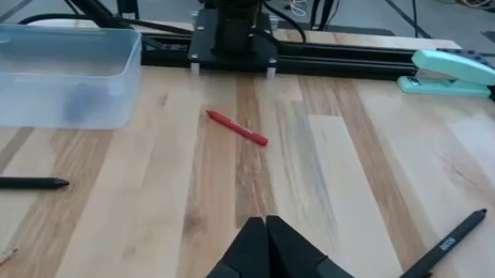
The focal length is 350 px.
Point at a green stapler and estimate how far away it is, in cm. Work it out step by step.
Position in the image: (452, 76)
Opposite edges: (447, 94), (450, 54)
Size in pixels = sqrt((450 - 447)^2 + (94 - 54)^2) = 40 px
True size: about 5.4 cm
Distance = focal length * true size / size in pixels = 350 * 5.4 / 40 = 47.3 cm
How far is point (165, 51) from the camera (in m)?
0.493
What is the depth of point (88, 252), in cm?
27.0
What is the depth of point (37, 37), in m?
0.429
